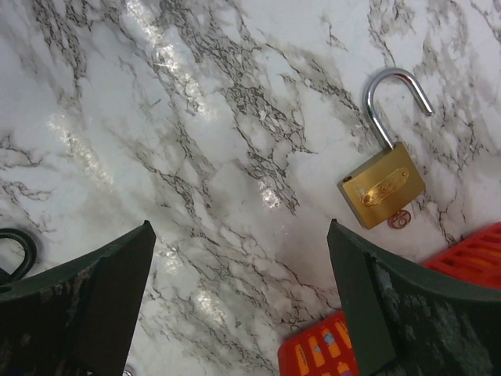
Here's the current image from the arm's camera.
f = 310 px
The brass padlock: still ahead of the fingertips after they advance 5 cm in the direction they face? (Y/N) Y
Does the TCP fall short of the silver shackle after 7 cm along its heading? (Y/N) Y
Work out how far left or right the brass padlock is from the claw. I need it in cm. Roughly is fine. 12 to the right
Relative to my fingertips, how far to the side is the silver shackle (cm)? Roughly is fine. 14 to the right
